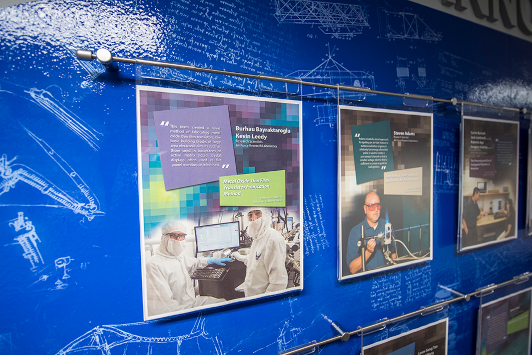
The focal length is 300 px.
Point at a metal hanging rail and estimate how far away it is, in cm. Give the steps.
Pixel: (110, 64)
Edge pixels: (75, 54), (525, 112)
Size in the image = √((525 - 75)² + (112 - 54)²) = 454 px
Actual size ≈ 85.0 cm
Depth = focal length · actual size / size in the image = 300 · 85.0 / 454 = 56.2 cm
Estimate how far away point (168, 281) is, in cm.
60.4
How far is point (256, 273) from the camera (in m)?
0.664
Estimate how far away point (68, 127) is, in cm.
55.1
